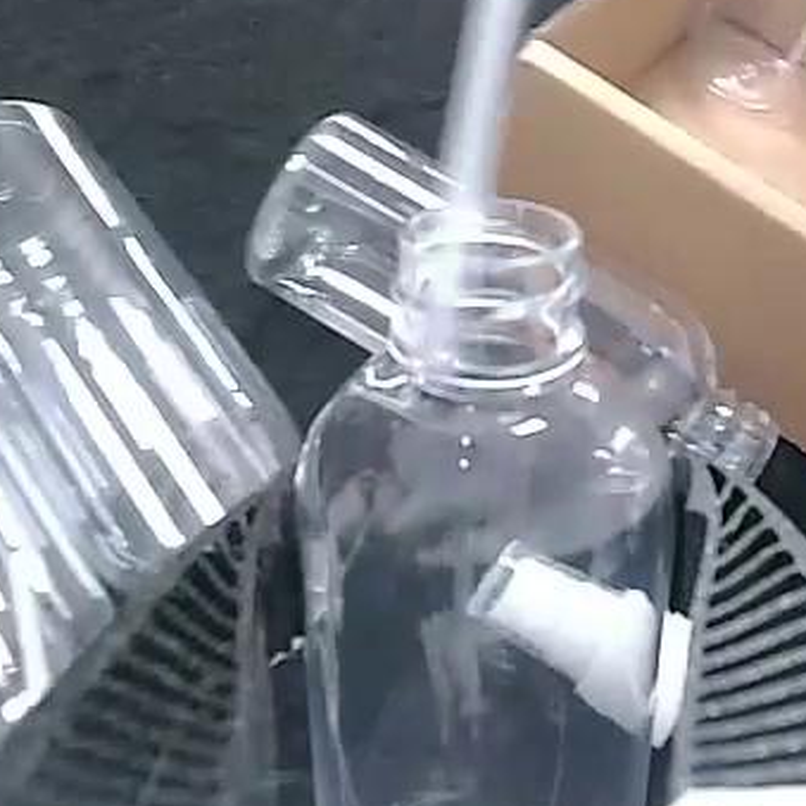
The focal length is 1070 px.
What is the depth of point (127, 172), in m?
0.247
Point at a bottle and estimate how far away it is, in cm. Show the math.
Pixel: (488, 517)
Edge pixels: (306, 573), (671, 551)
Size in pixels = √((671 − 306)² + (573 − 551)²) = 366 px
Actual size ≈ 4.0 cm
Depth = focal length × actual size ÷ size in pixels = 1070 × 4.0 ÷ 366 = 11.7 cm
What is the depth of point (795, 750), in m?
0.085
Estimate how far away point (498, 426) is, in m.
0.112
